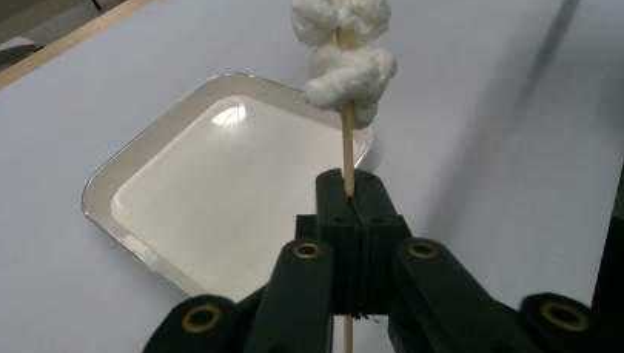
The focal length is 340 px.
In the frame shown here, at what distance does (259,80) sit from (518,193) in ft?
0.633

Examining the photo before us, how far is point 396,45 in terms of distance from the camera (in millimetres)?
297

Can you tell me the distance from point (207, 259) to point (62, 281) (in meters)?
0.089

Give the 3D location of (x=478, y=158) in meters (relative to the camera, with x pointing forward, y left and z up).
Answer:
(0.210, -0.105, 0.012)

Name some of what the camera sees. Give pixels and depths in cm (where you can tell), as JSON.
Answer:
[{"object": "tray", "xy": [216, 201], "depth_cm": 21.5}, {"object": "skewer", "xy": [347, 150]}]

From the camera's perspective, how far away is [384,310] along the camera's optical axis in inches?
3.11

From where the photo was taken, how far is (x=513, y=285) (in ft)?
0.528

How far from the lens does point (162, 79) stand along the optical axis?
31.3cm

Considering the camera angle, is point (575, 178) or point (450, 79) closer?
point (575, 178)

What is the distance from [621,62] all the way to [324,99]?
0.275 m

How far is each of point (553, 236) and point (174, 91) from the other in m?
0.299

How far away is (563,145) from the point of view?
20.6 centimetres

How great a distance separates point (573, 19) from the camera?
0.282 m

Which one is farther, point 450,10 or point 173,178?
point 450,10

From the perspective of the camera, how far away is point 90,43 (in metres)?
0.376

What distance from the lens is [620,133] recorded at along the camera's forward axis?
20.6cm

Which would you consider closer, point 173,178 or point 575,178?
point 575,178

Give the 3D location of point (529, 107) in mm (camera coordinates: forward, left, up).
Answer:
(230, -150, 48)
